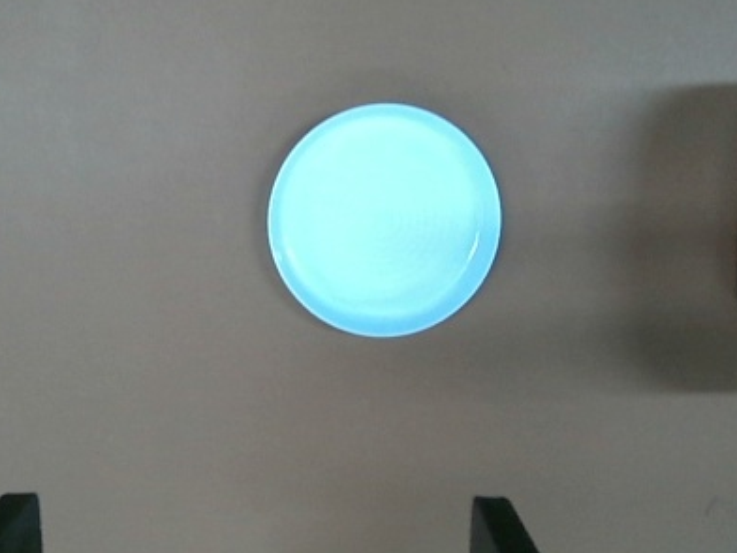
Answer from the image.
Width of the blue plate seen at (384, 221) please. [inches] 7.3 in
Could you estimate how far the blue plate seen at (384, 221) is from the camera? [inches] 23.6 in
